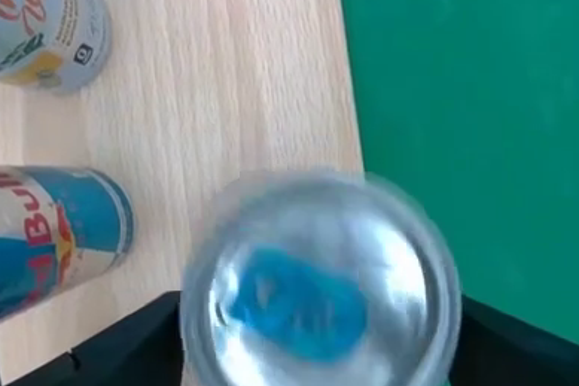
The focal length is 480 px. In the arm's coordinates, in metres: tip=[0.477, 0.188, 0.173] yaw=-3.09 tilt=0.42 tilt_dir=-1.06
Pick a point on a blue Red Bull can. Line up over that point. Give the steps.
Blue Red Bull can: at (12, 248)
Where the gripper would land: (312, 314)
Error right in the image ≈ -0.091 m
Error up in the image ≈ 0.015 m
Image right, in the arm's axes = (cos(yaw), sin(yaw)) = (cos(-3.09), sin(-3.09)) = (-0.999, -0.052)
Image up, in the arm's axes = (-sin(yaw), cos(yaw)) = (0.052, -0.999)
Move = error right × image right + error up × image up = -0.091 × (-0.999, -0.052) + 0.015 × (0.052, -0.999) = (0.092, -0.010) m
Target = tip + move = (0.477, 0.188) + (0.092, -0.010) = (0.569, 0.178) m
Length of the move = √(0.092² + (-0.010)²) = 0.093 m
Already lined up (within 0.02 m)? 0.093 ≥ 0.02, so no
